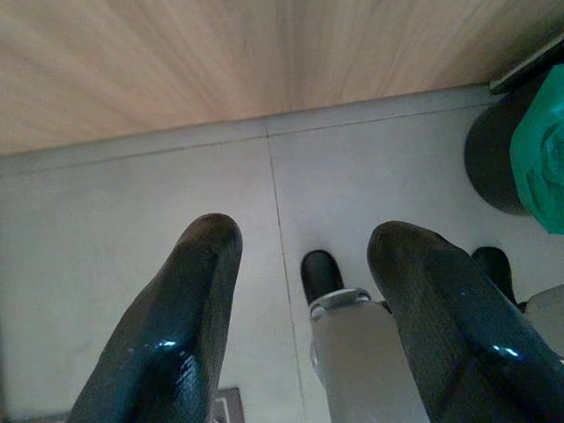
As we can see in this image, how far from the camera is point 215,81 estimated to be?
466mm

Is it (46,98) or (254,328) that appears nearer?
(46,98)

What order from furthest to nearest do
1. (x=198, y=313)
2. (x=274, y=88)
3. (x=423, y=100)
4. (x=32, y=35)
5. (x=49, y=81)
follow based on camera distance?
(x=423, y=100), (x=274, y=88), (x=49, y=81), (x=32, y=35), (x=198, y=313)

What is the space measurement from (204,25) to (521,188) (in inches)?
17.12

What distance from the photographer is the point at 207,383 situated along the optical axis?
6.5 cm

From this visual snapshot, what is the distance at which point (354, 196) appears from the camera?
661 millimetres

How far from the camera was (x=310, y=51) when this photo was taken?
16.33 inches

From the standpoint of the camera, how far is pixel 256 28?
0.35 meters

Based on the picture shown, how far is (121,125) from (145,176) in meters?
0.12

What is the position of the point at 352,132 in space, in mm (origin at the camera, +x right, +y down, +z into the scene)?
(125, -147, 665)

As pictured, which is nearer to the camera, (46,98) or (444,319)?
(444,319)

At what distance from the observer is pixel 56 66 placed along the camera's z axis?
37.7 cm

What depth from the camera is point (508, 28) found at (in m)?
0.43

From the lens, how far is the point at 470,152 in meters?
0.63

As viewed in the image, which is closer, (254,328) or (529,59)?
(529,59)

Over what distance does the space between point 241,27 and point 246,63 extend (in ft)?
0.25

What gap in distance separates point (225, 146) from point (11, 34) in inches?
15.28

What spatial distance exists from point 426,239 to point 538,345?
0.03 m

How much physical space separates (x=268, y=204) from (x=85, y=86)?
1.150 feet

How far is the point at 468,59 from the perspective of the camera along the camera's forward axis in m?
0.50

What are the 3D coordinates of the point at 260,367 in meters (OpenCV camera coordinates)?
(-0.048, 0.295, 0.656)

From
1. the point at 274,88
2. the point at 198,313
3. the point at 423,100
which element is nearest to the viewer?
the point at 198,313

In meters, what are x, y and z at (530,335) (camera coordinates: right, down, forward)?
(0.041, 0.021, 0.058)
